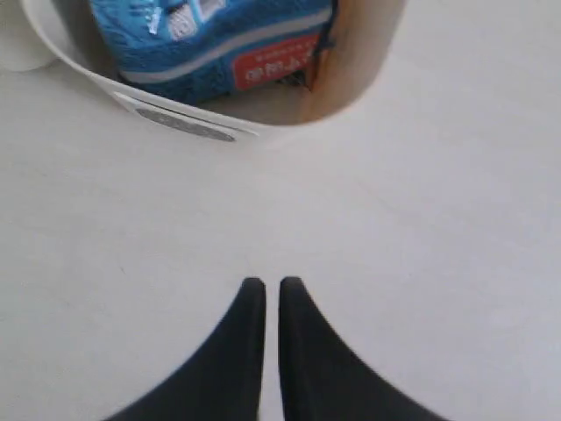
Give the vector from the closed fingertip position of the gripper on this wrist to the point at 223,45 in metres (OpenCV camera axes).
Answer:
(-0.033, -0.119, 0.138)

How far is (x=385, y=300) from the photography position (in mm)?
346

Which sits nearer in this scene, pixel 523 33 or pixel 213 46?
pixel 213 46

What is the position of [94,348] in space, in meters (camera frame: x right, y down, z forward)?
(-0.135, 0.114, 0.319)

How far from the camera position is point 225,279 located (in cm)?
33.2

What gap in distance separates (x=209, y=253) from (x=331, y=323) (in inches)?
4.33

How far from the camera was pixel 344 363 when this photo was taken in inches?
3.00

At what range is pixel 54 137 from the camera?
0.326 metres

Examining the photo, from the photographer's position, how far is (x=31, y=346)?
0.314 metres

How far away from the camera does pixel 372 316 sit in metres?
0.344

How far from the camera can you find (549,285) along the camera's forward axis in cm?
36.3

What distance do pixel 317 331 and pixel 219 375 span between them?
0.93 inches

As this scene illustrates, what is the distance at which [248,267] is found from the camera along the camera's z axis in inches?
13.19

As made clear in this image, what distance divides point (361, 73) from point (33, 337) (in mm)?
290

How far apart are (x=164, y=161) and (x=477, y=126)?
25.9cm

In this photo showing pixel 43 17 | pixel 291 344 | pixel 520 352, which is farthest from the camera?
pixel 520 352

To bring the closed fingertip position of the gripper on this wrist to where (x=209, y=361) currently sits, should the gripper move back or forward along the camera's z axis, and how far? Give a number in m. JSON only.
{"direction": "back", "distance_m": 0.044}

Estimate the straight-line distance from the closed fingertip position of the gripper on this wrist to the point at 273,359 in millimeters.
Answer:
232

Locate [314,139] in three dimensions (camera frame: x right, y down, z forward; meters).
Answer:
(0.028, -0.043, 0.349)

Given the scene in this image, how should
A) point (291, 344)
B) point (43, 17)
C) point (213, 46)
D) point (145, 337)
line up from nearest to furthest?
1. point (291, 344)
2. point (43, 17)
3. point (213, 46)
4. point (145, 337)

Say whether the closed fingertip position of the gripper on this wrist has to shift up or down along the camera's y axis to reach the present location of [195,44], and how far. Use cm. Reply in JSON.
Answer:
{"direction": "up", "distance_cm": 11.4}

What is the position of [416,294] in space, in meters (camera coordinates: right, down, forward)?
(0.111, 0.082, 0.349)

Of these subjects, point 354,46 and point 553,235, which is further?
point 553,235

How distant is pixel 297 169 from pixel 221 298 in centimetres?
11.6

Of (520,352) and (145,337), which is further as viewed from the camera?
(520,352)

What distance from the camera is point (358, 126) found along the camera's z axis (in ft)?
1.161

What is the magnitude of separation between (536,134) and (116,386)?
39.2 centimetres
